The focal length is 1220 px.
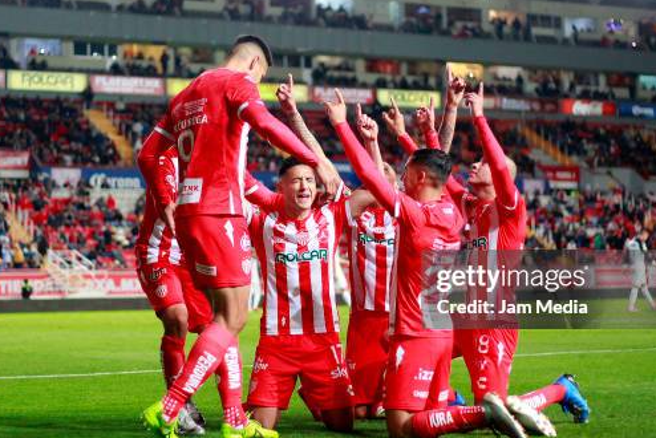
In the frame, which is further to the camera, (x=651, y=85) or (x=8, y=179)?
(x=651, y=85)

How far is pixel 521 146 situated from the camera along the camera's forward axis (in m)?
59.3

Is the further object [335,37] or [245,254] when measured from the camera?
[335,37]

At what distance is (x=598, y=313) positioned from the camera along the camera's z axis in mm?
23264

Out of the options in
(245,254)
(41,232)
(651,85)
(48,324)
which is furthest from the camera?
(651,85)

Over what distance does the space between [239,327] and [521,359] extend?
346 inches

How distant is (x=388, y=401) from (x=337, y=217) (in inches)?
67.6

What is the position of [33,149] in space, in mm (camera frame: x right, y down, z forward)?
(-11514, -2731, 47937)

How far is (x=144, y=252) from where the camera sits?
30.9 feet

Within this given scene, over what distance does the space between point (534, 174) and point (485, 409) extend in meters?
48.0

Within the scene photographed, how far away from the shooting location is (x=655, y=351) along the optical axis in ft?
56.2

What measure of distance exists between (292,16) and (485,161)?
51.2 metres

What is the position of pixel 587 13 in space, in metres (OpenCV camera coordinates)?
(14.41, -11.39, 67.35)

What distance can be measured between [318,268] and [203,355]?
1877 millimetres

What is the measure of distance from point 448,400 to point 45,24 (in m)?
46.2

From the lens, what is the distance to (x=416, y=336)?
8.31 meters

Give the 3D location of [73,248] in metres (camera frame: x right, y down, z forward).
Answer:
(-8.25, 0.97, 39.79)

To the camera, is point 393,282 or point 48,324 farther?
point 48,324

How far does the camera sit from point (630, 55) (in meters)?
65.1

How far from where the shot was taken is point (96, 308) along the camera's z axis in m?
34.6

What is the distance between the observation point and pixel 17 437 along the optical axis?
8.64 m

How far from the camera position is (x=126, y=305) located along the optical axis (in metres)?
35.1

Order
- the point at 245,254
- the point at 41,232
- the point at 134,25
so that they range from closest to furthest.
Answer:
the point at 245,254 < the point at 41,232 < the point at 134,25
